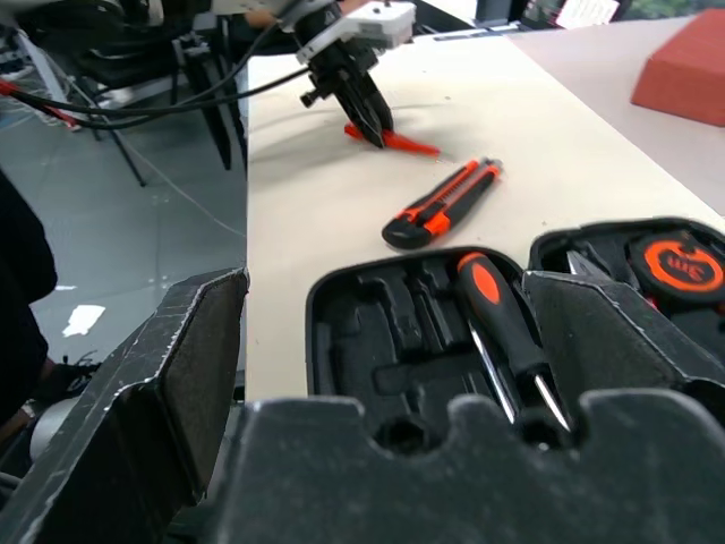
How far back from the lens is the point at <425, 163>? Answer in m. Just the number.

0.419

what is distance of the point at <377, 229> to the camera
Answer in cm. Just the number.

35.3

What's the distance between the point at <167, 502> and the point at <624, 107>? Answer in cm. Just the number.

58.6

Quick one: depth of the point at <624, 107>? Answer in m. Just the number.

0.501

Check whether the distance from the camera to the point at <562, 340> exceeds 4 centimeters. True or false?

True.

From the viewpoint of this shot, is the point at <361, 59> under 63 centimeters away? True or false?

True.

